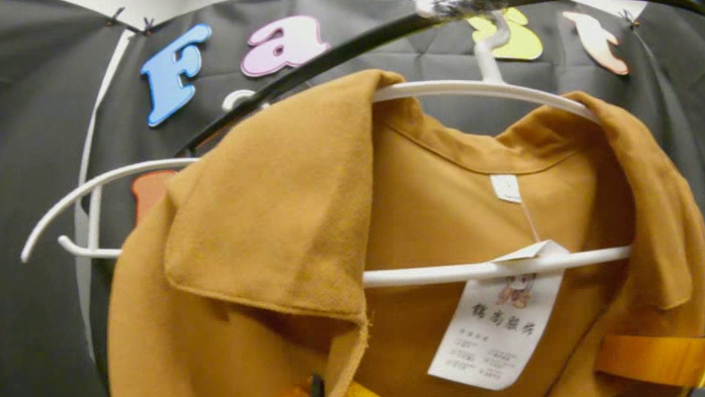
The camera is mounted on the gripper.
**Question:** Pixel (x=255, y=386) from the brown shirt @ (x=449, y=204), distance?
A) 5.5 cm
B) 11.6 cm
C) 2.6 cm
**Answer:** B

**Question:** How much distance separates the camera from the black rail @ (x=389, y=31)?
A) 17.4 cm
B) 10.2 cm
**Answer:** A

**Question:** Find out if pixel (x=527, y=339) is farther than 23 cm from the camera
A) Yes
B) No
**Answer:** B

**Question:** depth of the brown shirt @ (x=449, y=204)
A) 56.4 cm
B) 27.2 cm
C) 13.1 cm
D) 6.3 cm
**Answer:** C

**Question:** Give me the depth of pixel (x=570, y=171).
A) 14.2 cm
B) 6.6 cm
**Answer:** A

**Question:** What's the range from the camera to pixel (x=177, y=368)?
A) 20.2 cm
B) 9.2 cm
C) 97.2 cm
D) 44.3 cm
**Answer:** B

